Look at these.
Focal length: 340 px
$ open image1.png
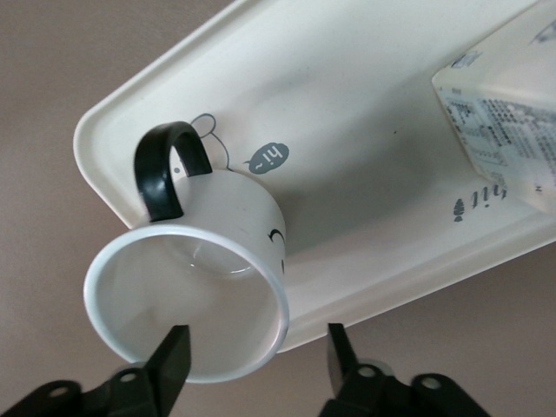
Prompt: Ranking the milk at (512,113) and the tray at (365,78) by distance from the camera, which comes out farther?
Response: the tray

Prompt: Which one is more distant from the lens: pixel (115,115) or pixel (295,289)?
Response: pixel (295,289)

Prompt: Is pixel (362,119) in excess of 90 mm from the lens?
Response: yes

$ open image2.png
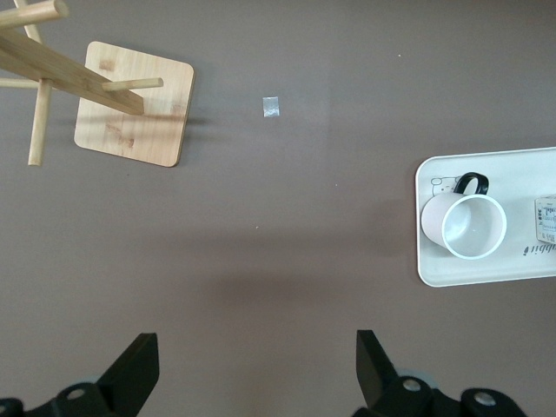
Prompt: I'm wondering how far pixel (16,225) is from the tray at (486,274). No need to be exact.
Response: 788 mm

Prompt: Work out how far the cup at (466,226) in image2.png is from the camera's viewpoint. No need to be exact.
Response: 565 mm

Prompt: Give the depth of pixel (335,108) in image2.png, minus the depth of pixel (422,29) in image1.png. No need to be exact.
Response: 353 mm

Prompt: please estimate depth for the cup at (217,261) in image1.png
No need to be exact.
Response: 242 mm

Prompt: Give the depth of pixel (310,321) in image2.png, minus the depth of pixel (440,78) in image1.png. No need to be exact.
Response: 398 mm

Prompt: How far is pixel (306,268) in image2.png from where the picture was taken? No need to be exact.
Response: 564 mm

